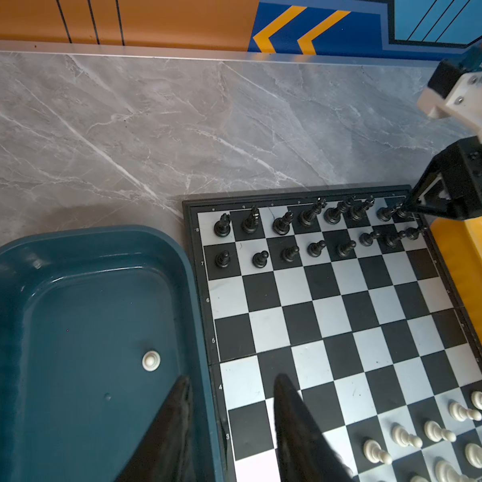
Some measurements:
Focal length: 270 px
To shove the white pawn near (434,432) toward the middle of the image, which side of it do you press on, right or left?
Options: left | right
right
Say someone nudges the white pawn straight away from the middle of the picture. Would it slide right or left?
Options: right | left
right
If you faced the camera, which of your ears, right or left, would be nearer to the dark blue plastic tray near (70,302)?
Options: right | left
right
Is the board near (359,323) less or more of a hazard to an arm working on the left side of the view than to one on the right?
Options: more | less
less
